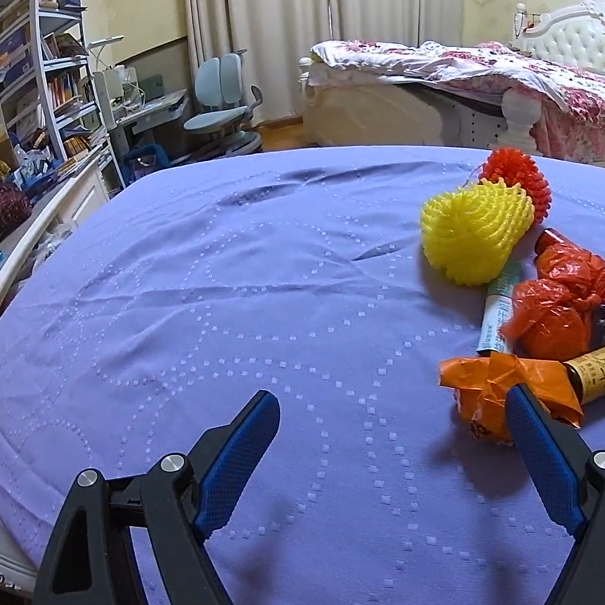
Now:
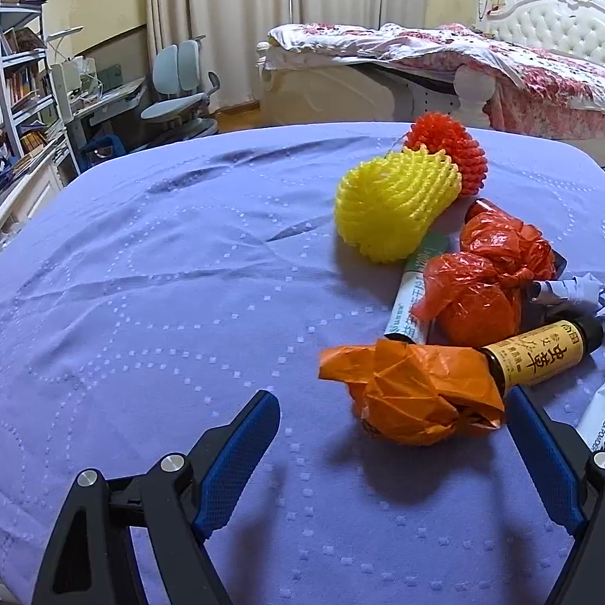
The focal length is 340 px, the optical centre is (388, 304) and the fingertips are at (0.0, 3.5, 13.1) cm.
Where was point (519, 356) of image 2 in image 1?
[594, 371]
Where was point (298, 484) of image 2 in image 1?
[403, 482]
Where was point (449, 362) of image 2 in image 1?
[543, 373]
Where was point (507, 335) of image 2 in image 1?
[580, 352]
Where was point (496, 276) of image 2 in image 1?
[571, 301]
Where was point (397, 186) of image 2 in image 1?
[486, 218]
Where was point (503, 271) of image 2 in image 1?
[577, 296]
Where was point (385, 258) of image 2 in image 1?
[470, 281]
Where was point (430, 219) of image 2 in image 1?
[511, 248]
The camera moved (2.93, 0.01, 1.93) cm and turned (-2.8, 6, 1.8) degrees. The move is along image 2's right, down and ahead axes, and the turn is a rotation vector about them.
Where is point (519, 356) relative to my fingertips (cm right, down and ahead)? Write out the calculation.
Same point in image 1: (594, 371)
Lens distortion: too large to triangulate
Depth ~ 12.8 cm
Right of the camera ~ 5.2 cm
Down from the camera ~ 2.1 cm
From the fingertips = (right, down, depth) - fingertips = (5.2, 2.1, 12.8) - (0.0, 3.5, 13.1) = (5.2, -1.4, -0.3) cm
Between the fingers? no
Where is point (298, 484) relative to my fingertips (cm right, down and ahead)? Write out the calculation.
Same point in image 1: (403, 482)
Lens distortion: too large to triangulate
Depth ~ 11.4 cm
Right of the camera ~ -3.5 cm
Down from the camera ~ 6.9 cm
From the fingertips = (right, down, depth) - fingertips = (-3.5, 6.9, 11.4) - (0.0, 3.5, 13.1) = (-3.5, 3.4, -1.7) cm
Between the fingers? no
